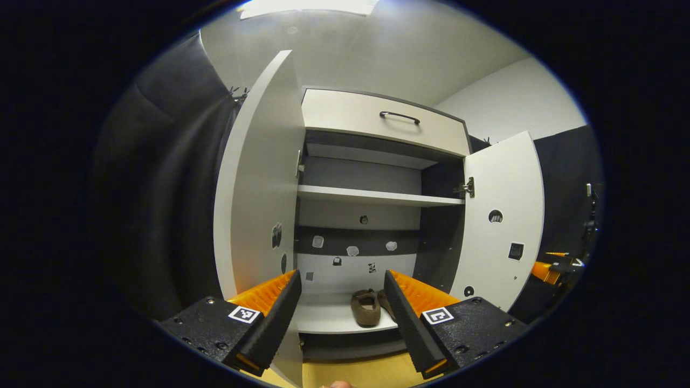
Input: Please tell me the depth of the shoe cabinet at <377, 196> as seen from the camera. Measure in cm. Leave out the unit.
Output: 39.0
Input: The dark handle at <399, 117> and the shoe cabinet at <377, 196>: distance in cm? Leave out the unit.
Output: 25.6
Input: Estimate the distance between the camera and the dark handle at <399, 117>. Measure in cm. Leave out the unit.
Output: 40.7
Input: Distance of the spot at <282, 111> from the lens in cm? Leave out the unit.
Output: 16.9
